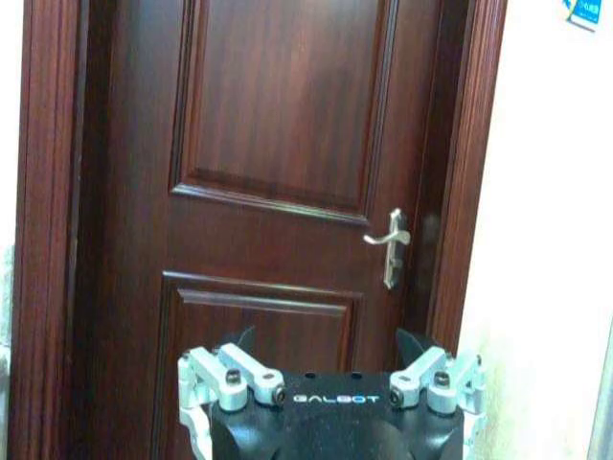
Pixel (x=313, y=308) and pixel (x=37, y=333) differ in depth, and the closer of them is pixel (x=37, y=333).
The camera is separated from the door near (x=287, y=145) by twenty-seven inches.
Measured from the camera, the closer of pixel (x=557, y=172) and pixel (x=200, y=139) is pixel (x=200, y=139).
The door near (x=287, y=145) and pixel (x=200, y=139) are seven inches apart.
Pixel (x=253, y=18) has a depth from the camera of twenty-five inches.
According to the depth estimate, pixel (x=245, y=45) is twenty-five inches from the camera.
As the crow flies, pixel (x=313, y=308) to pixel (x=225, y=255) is nine inches.
